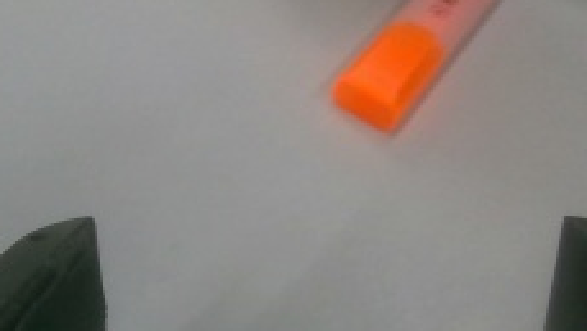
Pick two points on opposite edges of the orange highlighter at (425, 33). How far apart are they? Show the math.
True size ≈ 2.3 cm
Edges: (401, 12), (449, 55)
Size in pixels = √((449 − 401)² + (55 − 12)²) = 64 px
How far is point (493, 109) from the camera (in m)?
0.198
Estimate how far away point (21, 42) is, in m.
0.185
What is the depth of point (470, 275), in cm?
15.7
